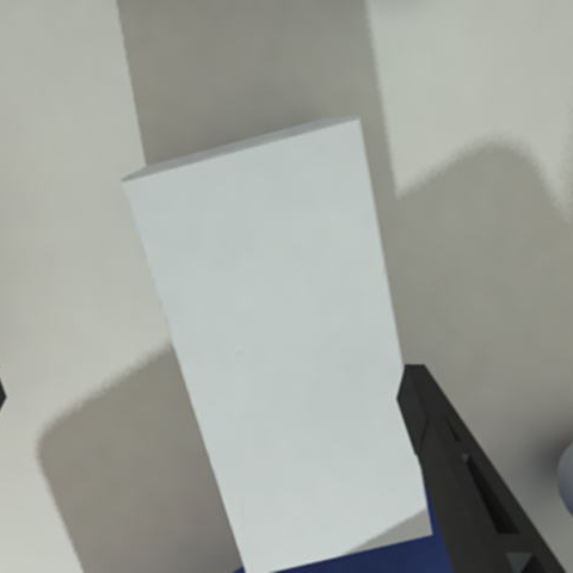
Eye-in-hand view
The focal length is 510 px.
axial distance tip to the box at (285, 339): 0.016 meters
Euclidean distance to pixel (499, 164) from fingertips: 0.137 meters
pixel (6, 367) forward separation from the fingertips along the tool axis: 0.051 meters
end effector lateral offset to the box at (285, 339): 0.024 meters right
